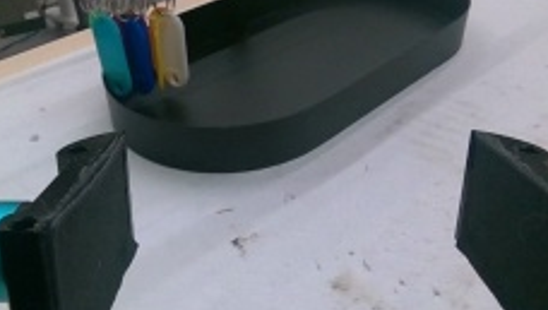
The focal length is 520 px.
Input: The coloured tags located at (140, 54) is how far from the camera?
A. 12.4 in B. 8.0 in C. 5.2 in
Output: A. 12.4 in
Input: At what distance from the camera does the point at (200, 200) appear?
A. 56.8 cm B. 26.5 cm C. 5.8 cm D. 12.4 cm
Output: B. 26.5 cm
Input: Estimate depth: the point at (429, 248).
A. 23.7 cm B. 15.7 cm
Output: A. 23.7 cm
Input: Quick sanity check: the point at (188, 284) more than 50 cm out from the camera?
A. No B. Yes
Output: A. No
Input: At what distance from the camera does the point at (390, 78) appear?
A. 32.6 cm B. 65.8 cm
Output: A. 32.6 cm
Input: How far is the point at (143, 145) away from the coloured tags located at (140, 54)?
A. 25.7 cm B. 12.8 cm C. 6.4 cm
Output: C. 6.4 cm
